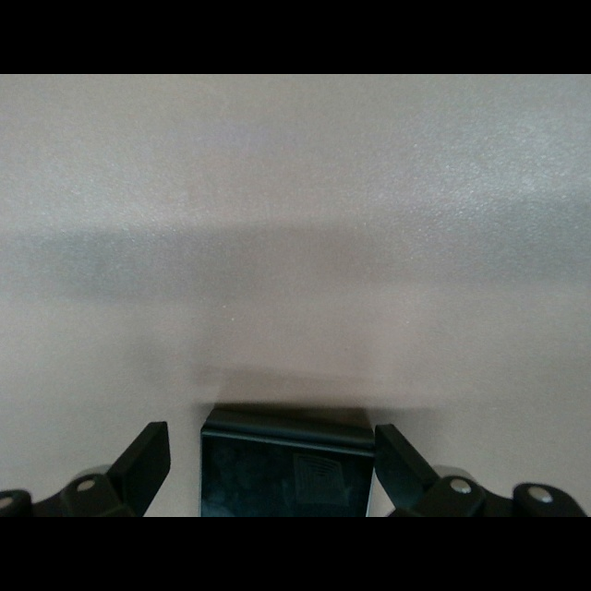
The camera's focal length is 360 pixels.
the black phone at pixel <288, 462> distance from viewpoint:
14.1 cm
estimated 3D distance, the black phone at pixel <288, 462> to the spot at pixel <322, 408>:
2.6 cm
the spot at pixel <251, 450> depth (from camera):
14.1 cm
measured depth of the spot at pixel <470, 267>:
13.5 cm
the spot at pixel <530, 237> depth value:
13.1 cm
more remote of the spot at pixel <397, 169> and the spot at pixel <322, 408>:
the spot at pixel <322, 408>
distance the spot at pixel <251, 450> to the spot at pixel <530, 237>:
13.4 cm
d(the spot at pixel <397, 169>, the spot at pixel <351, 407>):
9.7 cm
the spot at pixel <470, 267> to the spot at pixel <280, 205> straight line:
7.6 cm
